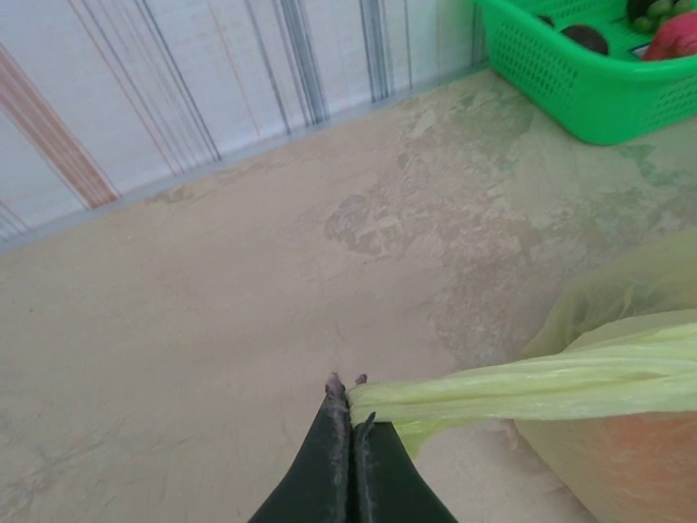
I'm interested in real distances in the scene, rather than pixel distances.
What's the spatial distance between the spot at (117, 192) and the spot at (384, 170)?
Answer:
about 30.7 centimetres
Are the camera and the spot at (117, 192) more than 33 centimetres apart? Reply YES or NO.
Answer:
YES
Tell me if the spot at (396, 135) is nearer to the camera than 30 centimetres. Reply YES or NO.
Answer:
NO
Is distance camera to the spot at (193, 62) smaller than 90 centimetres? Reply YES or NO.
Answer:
YES
